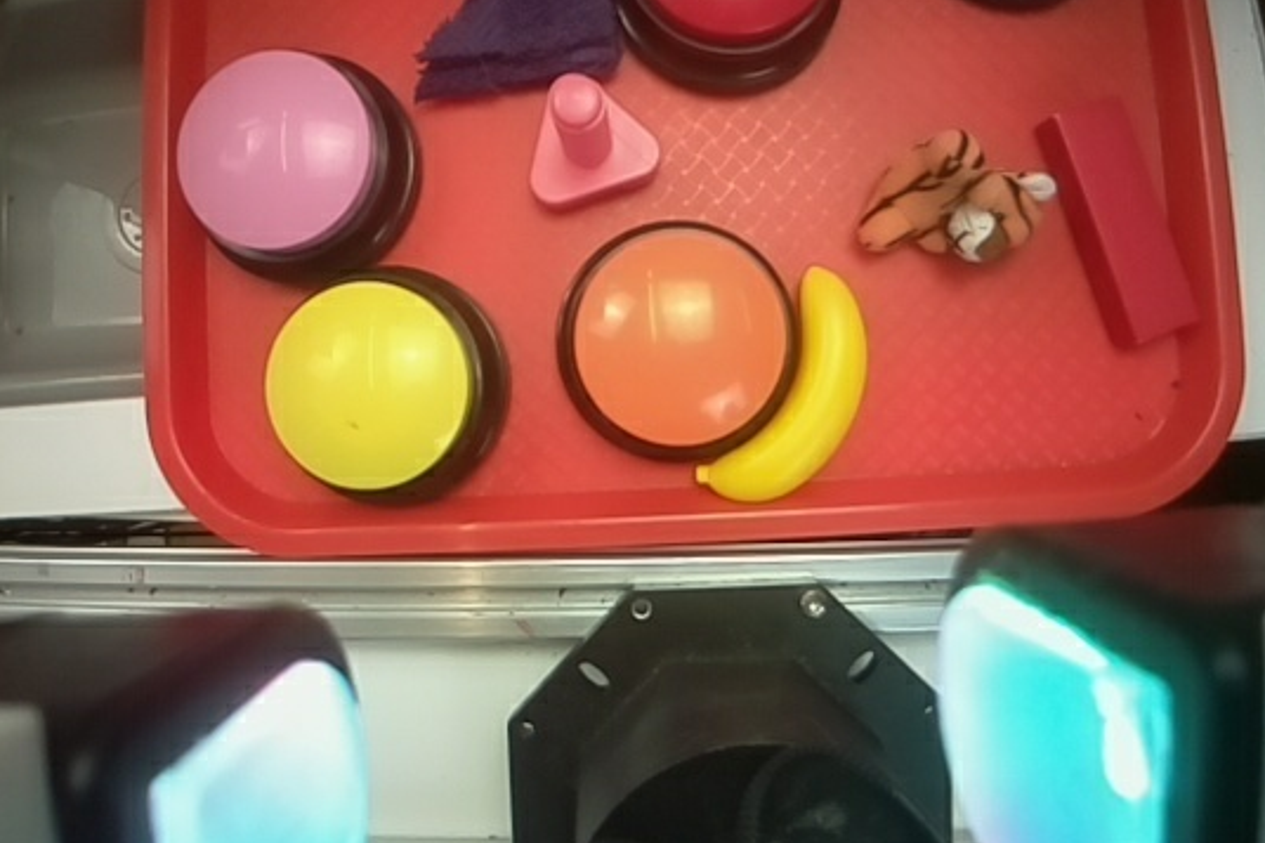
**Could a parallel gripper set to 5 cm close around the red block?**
Yes.

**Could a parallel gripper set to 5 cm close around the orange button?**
No.

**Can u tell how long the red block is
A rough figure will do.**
About 9 cm.

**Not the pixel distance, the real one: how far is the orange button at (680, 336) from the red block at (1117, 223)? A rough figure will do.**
About 17 cm.

